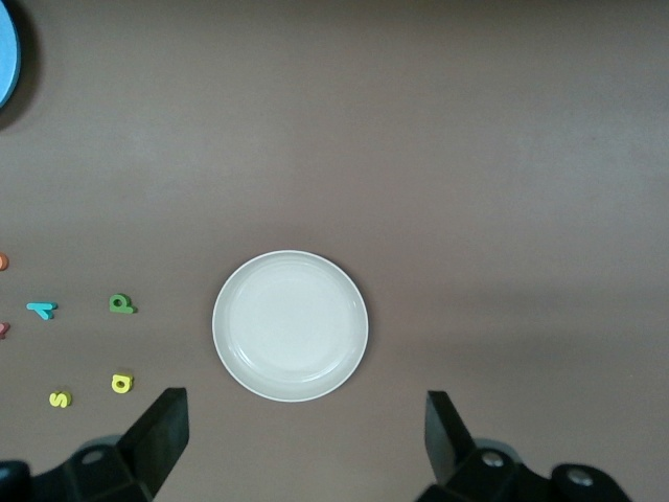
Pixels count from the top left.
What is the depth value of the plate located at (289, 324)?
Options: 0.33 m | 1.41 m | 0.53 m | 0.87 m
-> 0.53 m
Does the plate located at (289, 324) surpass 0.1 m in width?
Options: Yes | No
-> Yes
